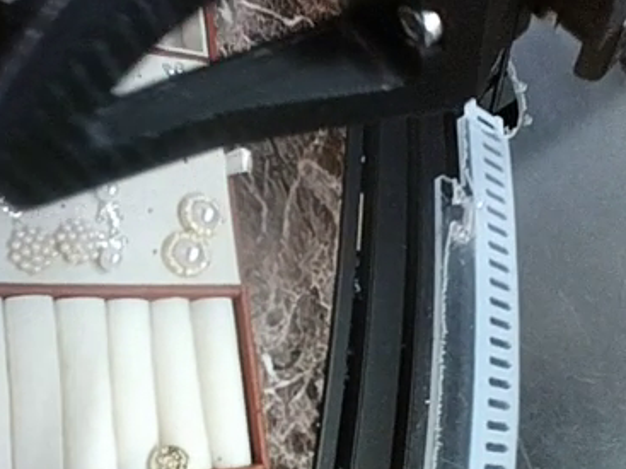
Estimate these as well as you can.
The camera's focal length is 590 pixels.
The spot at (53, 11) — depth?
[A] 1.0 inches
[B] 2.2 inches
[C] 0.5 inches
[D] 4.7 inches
B
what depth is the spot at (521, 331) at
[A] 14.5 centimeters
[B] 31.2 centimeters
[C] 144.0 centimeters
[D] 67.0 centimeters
B
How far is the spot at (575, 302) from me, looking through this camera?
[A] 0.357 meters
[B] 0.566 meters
A
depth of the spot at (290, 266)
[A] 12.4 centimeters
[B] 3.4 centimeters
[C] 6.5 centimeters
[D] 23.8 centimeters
D
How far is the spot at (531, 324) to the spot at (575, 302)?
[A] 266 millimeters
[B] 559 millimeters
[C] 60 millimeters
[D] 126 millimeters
C
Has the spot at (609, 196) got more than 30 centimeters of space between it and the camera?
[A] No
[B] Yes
B
